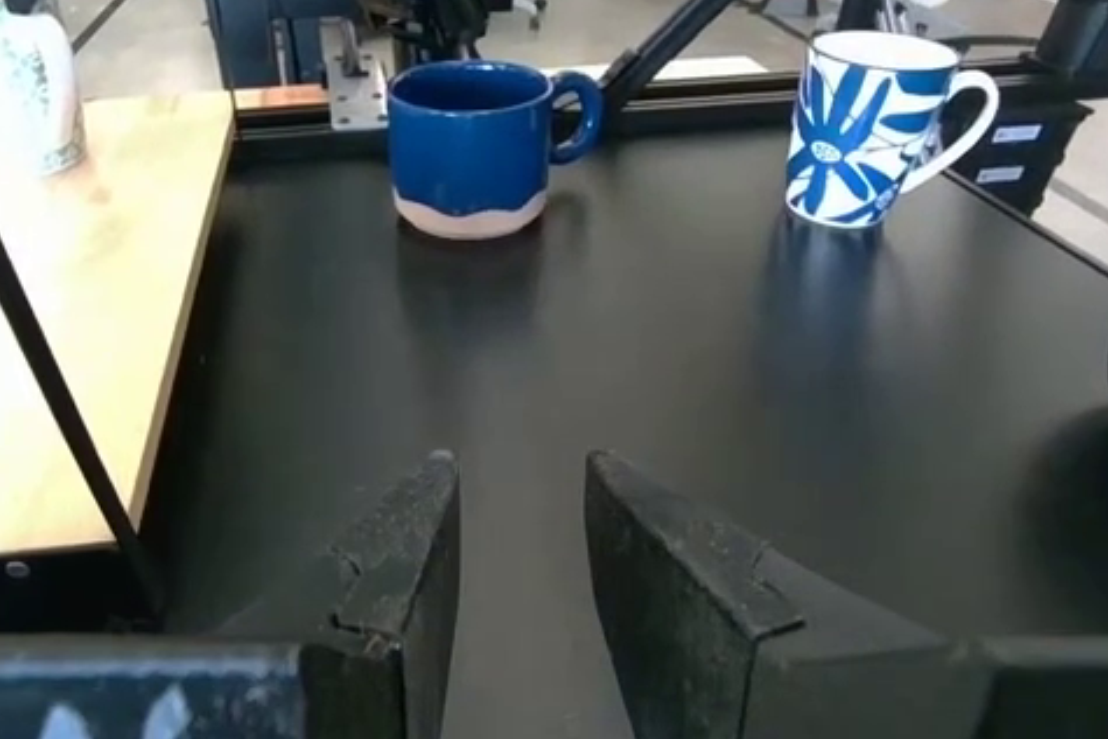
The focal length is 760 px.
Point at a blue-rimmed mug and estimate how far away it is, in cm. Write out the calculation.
Pixel: (880, 78)
Edges: (880, 221), (906, 36)
Span in the image = √((906 - 880)² + (221 - 36)²) = 187 px
Real span ≈ 11.2 cm
Distance from the camera = focal length · real span / span in the image = 760 · 11.2 / 187 = 45.5 cm
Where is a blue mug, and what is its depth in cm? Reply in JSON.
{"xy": [477, 152], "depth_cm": 44.9}
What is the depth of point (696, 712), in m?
0.069
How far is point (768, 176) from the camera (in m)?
0.553
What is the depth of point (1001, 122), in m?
0.668
